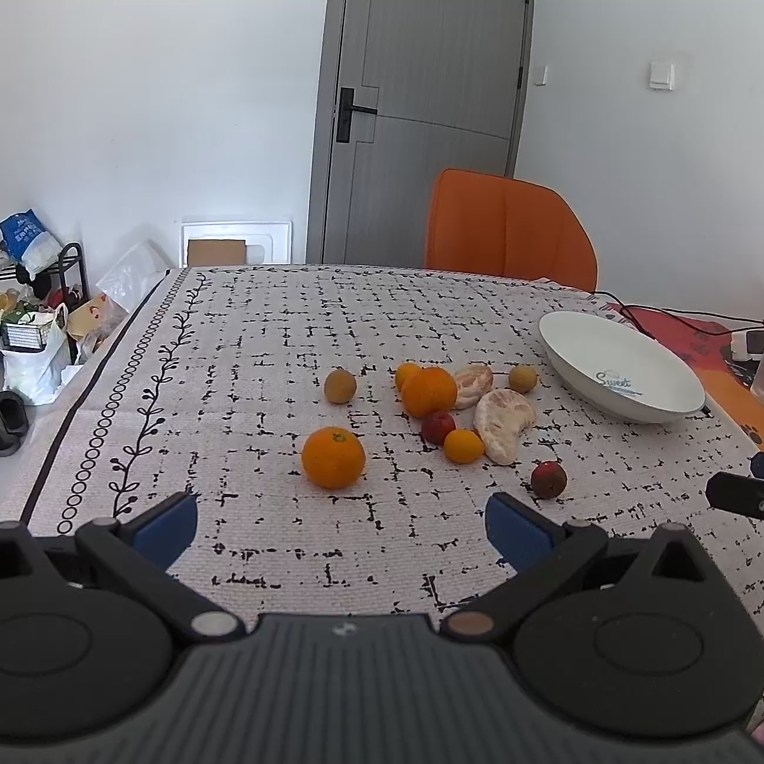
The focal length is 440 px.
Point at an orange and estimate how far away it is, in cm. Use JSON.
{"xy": [333, 452], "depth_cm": 25.3}
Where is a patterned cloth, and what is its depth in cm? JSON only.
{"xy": [205, 399], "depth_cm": 32.6}
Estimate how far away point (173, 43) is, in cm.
119.8
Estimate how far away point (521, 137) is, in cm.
156.8
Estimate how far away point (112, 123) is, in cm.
133.6
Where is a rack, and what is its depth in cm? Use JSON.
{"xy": [59, 269], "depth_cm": 143.8}
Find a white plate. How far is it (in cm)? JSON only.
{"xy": [617, 367], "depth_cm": 43.2}
